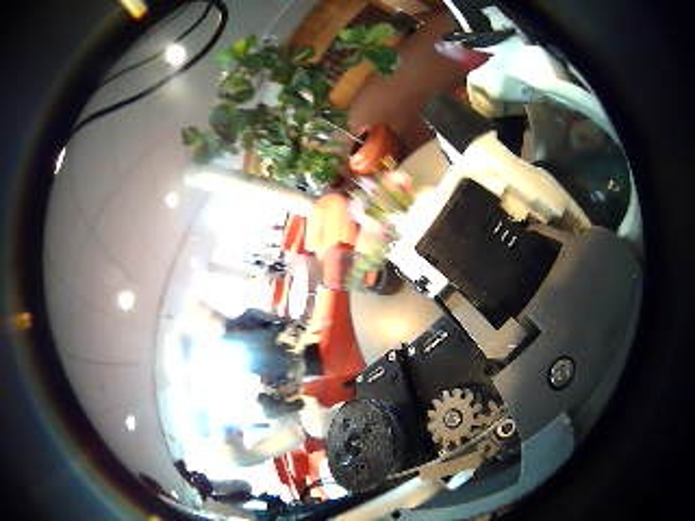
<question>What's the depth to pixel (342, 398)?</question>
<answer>About 1.38 meters</answer>
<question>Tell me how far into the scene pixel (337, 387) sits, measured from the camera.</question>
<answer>About 1.36 meters</answer>
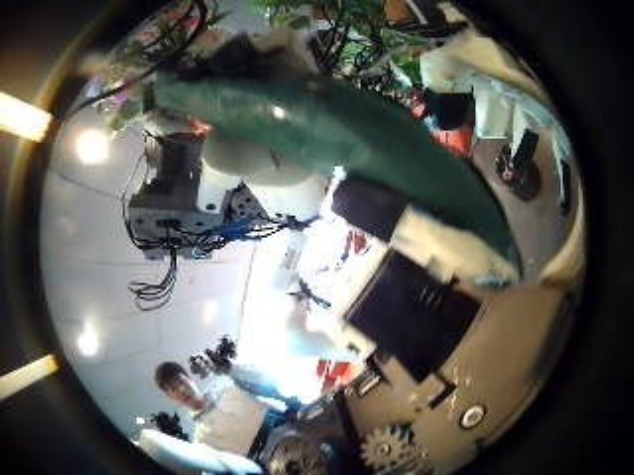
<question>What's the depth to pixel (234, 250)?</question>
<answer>About 2.46 meters</answer>
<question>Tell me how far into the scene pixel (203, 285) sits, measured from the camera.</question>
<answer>About 1.82 meters</answer>
